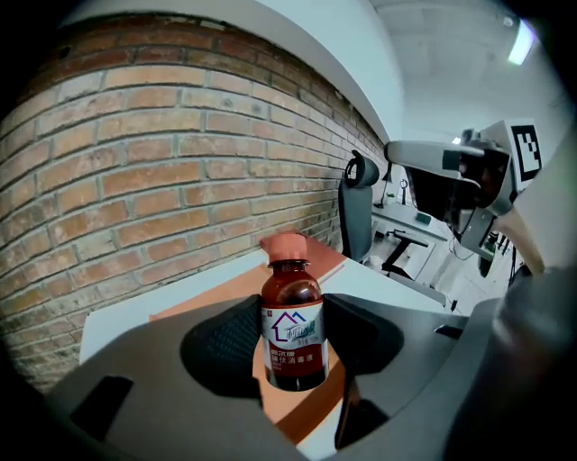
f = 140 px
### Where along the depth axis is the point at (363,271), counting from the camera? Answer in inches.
15.5

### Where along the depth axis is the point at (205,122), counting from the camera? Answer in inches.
9.1

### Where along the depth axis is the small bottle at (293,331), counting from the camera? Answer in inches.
2.7

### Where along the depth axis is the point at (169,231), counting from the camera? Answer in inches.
10.3

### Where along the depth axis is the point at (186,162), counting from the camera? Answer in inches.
9.5

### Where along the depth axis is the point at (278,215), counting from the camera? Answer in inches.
19.5

